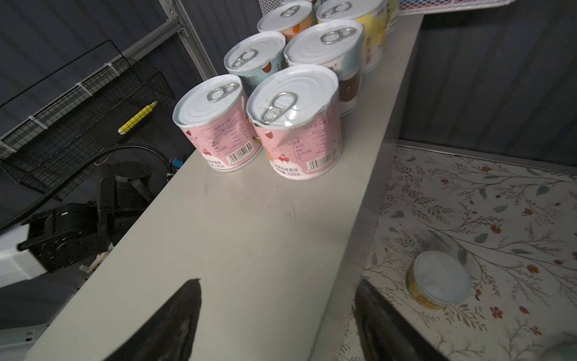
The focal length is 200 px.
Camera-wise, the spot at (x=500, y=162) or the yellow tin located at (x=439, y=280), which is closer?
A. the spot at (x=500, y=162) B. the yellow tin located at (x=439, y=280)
B. the yellow tin located at (x=439, y=280)

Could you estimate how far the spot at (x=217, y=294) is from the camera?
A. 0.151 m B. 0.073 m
A. 0.151 m

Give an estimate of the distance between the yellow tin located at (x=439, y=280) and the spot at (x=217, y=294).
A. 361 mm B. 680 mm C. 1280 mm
A. 361 mm

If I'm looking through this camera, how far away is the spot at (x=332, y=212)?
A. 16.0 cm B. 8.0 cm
A. 16.0 cm

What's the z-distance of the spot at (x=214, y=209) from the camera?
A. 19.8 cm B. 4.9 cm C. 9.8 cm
A. 19.8 cm

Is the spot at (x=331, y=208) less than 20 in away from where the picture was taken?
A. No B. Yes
B. Yes

